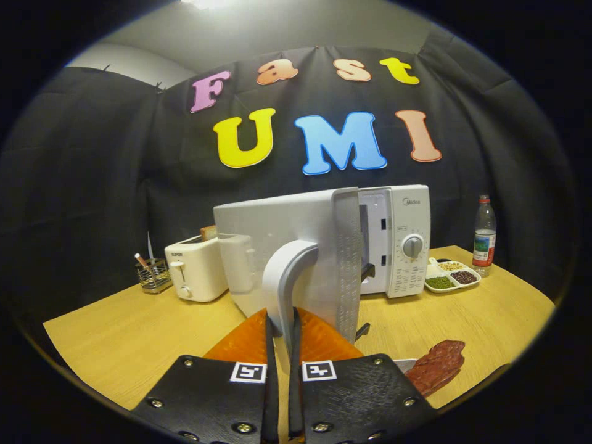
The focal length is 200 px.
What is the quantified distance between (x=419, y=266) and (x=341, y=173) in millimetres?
534

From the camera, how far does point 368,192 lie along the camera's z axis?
1.062ft

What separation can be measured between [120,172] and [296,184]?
35.66 inches

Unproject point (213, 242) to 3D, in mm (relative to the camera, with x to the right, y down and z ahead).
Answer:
(-194, 55, 448)

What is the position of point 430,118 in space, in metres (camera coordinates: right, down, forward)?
(0.622, -0.545, 0.647)

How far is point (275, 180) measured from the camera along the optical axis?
2.598 feet

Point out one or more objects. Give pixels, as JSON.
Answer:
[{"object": "pale grey ceiling", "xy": [266, 31]}, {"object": "open door", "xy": [284, 246]}, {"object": "bright light", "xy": [204, 3]}]

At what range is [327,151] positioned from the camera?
74.6 centimetres

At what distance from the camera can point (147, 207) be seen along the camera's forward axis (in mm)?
874

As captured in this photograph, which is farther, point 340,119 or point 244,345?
point 340,119

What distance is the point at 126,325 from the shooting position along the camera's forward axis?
10.50 inches

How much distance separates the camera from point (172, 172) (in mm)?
869

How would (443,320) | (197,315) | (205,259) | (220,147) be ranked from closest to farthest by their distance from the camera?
(443,320) → (197,315) → (205,259) → (220,147)

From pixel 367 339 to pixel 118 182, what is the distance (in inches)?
46.61

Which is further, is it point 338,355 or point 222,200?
point 222,200

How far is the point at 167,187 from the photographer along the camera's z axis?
0.876m

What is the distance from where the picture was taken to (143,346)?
0.694 feet

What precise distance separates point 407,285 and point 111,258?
112.4 cm
